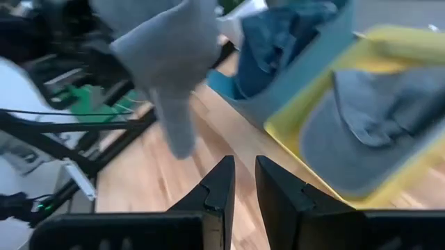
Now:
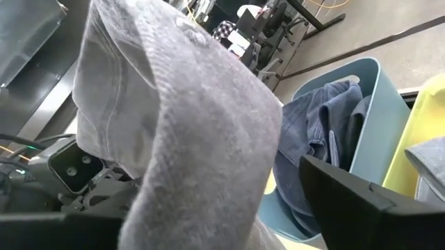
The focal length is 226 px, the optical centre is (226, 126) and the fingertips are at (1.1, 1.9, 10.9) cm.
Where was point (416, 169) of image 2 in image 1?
[329, 85]
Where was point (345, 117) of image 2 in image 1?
[307, 29]
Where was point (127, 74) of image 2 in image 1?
out of view
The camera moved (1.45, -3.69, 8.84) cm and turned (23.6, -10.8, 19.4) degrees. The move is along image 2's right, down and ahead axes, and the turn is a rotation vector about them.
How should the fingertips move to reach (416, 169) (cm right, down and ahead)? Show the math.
Same point in image 1: (329, 85)
Lens distortion: small
With the camera's turn undone = (329, 85) rotated by (-23.6, 10.8, -19.4) degrees = (377, 136)
Disparity in x = 377 − 416 = -39 px
Pixels from centre = 377 − 226 = 151 px
Depth = (focal length × move right − pixels from centre × move ahead) / disparity = (226 × 1.45 − 151 × 8.84) / (-39) = (327.7 − 1334.84) / (-39) = -1007.14 / (-39) = 25.8 cm
Right of the camera ≈ 22.0 cm
Down from the camera ≈ 5.0 cm
From the fingertips = (right, down, depth) − fingertips = (22.0, 5.0, 25.8) − (1.1, 1.9, 10.9) = (20.9, 3.1, 14.9) cm
Between the fingers? no
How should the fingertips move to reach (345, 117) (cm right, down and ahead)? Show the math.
Same point in image 1: (307, 29)
Lens distortion: small
With the camera's turn undone = (307, 29) rotated by (-23.6, 10.8, -19.4) degrees = (325, 96)
Disparity in y = 96 − 117 = -21 px
Pixels from centre = 96 − 126 = -30 px
Depth = (focal length × move down − pixels from centre × move ahead) / disparity = (226 × (-3.69) − (-30) × 8.84) / (-21) = (-833.94 − (-265.2)) / (-21) = -568.74 / (-21) = 27.1 cm
Right of the camera = (x − centre x) × depth / focal length = (345 − 226) × 27.1 / 226 = 14.3 cm
Down from the camera = (y − centre y) × depth / focal length = (117 − 126) × 27.1 / 226 = -1.1 cm
From the fingertips = (right, down, depth) − fingertips = (14.3, -1.1, 27.1) − (1.1, 1.9, 10.9) = (13.2, -3.0, 16.2) cm
Between the fingers? no
